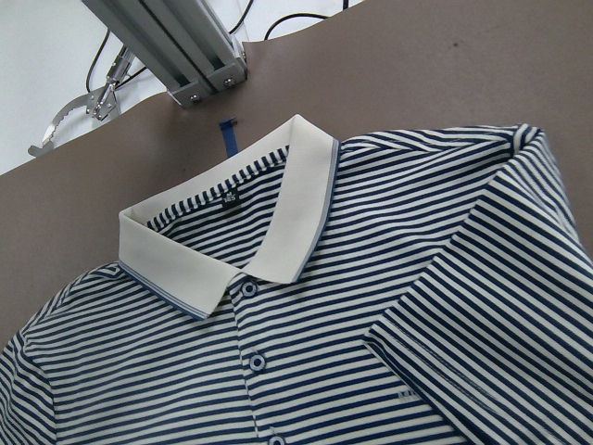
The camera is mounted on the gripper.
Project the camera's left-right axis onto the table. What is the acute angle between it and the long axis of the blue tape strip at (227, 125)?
77 deg
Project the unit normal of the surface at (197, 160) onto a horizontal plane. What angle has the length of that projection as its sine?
0 deg
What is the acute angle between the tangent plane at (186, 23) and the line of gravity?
1 deg
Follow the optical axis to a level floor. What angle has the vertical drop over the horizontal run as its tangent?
64 deg
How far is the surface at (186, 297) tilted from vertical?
84 deg
